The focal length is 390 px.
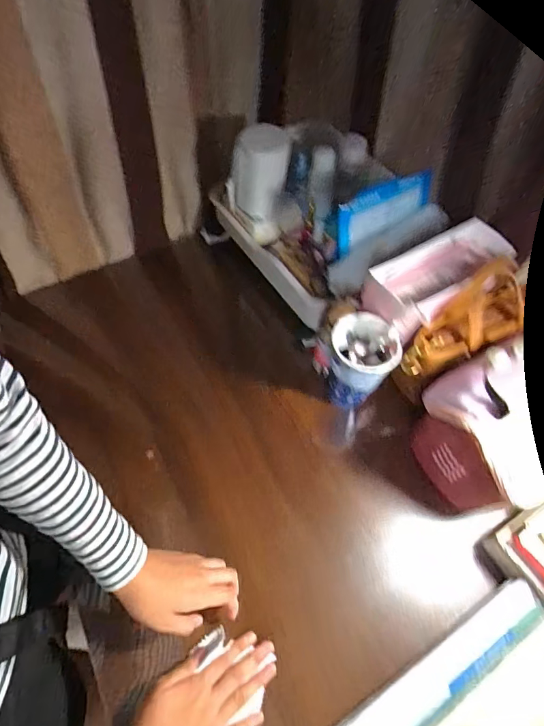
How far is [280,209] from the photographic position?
2.342ft

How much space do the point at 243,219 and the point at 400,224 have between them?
272 mm

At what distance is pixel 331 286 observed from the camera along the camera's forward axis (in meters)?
0.600

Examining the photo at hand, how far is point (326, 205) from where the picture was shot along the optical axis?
2.221ft

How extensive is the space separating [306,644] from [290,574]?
0.283 ft

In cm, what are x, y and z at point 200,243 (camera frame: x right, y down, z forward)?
(-15.4, -25.5, 83.9)

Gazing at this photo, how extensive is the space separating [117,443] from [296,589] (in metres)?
0.554

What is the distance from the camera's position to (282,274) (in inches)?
24.65

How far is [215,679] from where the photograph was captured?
17.72 inches

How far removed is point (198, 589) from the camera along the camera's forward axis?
446 millimetres

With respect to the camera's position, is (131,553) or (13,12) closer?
(131,553)

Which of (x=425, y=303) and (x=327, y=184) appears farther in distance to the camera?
(x=327, y=184)

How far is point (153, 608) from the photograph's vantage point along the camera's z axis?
42.1 centimetres

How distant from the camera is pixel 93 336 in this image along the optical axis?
87.3 cm

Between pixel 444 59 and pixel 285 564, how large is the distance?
73.9cm

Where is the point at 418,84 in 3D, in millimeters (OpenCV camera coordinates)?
(209, -397, 559)

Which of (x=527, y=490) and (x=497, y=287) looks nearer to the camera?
(x=527, y=490)

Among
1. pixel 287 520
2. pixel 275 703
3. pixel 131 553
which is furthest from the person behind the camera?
pixel 287 520

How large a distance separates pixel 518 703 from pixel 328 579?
240 mm

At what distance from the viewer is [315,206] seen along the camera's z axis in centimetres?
68.0

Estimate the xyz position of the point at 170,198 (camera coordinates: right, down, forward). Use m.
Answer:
(-0.225, -0.365, 0.872)

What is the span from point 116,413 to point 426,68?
2.877 ft

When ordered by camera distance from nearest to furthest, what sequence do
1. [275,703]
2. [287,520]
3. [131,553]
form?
[131,553] < [275,703] < [287,520]
